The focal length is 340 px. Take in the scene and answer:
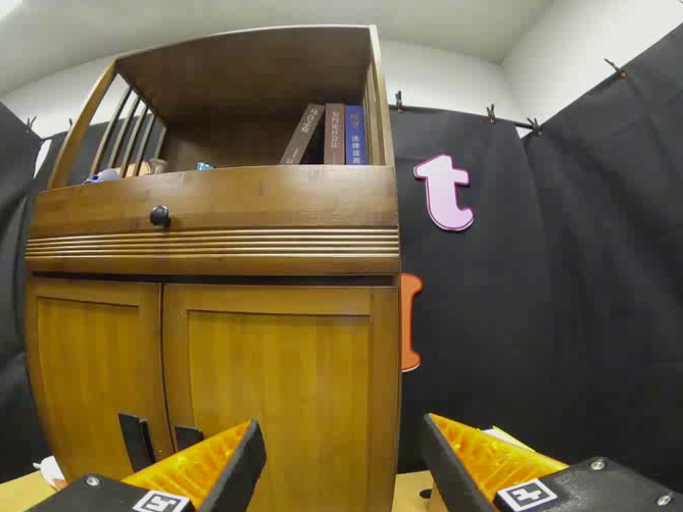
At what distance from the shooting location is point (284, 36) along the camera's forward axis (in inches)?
21.00

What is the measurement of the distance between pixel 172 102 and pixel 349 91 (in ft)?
1.58

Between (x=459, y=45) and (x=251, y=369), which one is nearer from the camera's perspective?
(x=251, y=369)

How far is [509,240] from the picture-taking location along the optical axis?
97.8cm

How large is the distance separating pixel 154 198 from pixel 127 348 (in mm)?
228

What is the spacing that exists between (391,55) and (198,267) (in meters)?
2.30

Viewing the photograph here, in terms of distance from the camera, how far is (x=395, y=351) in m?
0.35

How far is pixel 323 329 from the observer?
35.9 centimetres

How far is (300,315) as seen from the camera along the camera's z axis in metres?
0.36

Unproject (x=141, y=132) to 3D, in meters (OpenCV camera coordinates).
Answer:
(-0.576, -0.416, 0.755)

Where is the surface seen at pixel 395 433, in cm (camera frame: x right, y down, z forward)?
(6.6, 24.1, 33.4)

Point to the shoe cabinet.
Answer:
(211, 303)

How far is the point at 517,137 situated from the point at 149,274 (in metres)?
1.35

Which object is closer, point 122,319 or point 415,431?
point 122,319

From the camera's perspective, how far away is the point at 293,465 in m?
0.32

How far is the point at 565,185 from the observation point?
37.29 inches

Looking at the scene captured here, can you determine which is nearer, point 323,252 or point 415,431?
point 323,252

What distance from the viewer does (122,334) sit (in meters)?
0.34
